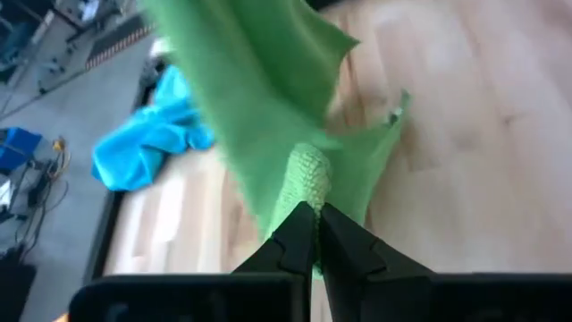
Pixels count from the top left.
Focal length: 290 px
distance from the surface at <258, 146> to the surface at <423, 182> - 18.6 cm.
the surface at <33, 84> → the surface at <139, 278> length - 500.6 cm.
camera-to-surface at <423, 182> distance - 27.2 cm.
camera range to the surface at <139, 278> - 3.5 cm.
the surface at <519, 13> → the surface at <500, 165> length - 17.1 cm.
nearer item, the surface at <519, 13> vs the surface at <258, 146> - The surface at <258, 146>.
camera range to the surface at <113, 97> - 263.9 cm.
